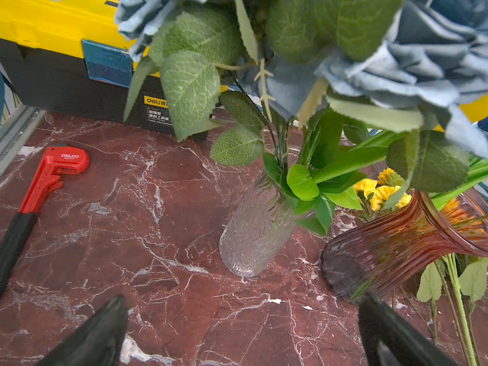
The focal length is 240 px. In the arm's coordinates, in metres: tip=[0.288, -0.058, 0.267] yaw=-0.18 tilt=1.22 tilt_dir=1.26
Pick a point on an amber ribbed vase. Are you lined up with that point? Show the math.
Amber ribbed vase: at (410, 243)
Spot straight below the gripper: (172, 360)
Error right in the picture: about 0.242 m
Error up in the picture: about 0.097 m
Picture right, in the arm's axes = (cos(yaw), sin(yaw)) = (cos(-0.18), sin(-0.18)) = (0.984, -0.179)
Picture up, in the arm's axes = (-sin(yaw), cos(yaw)) = (0.179, 0.984)
Move = error right * picture right + error up * picture up = 0.242 * (0.984, -0.179) + 0.097 * (0.179, 0.984) = (0.255, 0.052) m
Target = tip + move = (0.288, -0.058) + (0.255, 0.052) = (0.543, -0.006) m
Length of the move = sqrt(0.255^2 + 0.052^2) = 0.260 m
Lined up (within 0.02 m)? 0.260 >= 0.02, so no
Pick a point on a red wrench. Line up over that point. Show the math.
Red wrench: at (46, 182)
Spot straight below the gripper: (172, 360)
Error right in the picture: about -0.214 m
Error up in the picture: about 0.188 m
Picture right, in the arm's axes = (cos(yaw), sin(yaw)) = (cos(-0.18), sin(-0.18)) = (0.984, -0.179)
Picture up, in the arm's axes = (-sin(yaw), cos(yaw)) = (0.179, 0.984)
Move = error right * picture right + error up * picture up = -0.214 * (0.984, -0.179) + 0.188 * (0.179, 0.984) = (-0.177, 0.223) m
Target = tip + move = (0.288, -0.058) + (-0.177, 0.223) = (0.111, 0.165) m
Length of the move = sqrt((-0.177)^2 + 0.223^2) = 0.285 m
Lined up before moving (within 0.02 m)? 0.285 >= 0.02, so no
